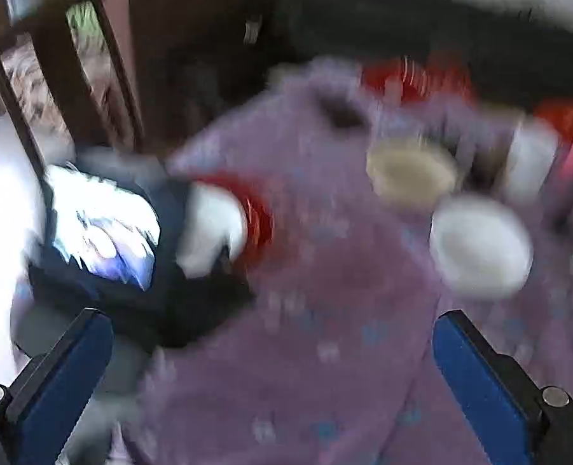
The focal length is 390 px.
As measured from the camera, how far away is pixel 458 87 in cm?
100.3

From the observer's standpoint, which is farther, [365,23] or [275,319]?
[365,23]

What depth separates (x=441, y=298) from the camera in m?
0.481

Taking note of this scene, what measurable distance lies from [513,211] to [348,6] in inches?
53.78

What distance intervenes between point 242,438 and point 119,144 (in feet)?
5.528

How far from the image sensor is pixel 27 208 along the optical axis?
1.628 m

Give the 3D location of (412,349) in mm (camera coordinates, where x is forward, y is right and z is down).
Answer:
(434, 149, 140)

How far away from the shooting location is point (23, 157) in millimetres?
1904

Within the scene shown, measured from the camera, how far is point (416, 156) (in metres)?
0.629

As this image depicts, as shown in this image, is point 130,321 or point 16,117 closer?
point 130,321

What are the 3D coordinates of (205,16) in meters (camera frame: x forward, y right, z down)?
(1.537, -0.361, -0.966)

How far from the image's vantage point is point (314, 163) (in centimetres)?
66.4

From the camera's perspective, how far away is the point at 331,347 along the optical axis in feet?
1.428

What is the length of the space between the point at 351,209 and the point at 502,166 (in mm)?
280

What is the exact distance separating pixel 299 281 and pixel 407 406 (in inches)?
8.19

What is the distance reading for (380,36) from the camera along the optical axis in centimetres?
153.1

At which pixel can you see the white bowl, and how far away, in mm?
[479,250], 521 mm

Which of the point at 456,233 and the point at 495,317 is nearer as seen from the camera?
the point at 495,317
